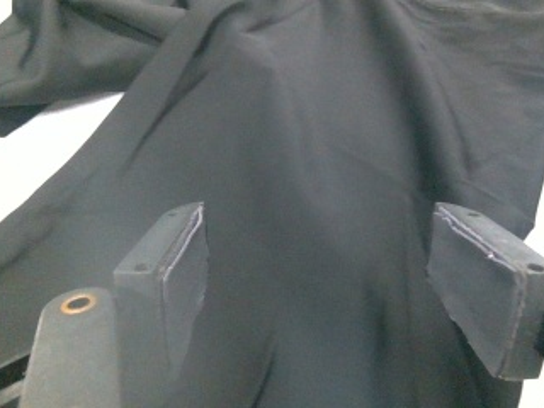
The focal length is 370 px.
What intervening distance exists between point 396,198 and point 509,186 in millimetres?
51

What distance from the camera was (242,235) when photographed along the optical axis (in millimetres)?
155

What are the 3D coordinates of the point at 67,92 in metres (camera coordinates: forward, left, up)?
(0.214, 0.117, 0.064)

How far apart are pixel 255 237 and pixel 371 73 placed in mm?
123

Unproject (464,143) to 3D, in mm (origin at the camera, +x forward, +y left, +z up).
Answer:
(176, -94, 29)

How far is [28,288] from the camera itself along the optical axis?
143 mm

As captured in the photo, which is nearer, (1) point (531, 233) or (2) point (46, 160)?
(1) point (531, 233)

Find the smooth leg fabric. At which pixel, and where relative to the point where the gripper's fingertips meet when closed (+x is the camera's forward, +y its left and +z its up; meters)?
(317, 196), offset (0.052, -0.007, 0.012)

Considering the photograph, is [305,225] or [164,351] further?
[305,225]

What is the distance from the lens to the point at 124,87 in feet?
0.703

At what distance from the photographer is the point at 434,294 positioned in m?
0.136

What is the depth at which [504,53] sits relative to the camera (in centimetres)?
21.4

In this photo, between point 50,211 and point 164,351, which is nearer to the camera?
point 164,351

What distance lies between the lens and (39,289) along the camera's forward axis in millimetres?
140

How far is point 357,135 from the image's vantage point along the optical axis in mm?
183

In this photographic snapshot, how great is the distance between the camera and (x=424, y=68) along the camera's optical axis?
0.687 feet

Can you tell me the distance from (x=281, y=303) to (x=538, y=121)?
0.160 meters

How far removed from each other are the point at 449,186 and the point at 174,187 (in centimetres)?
12.5
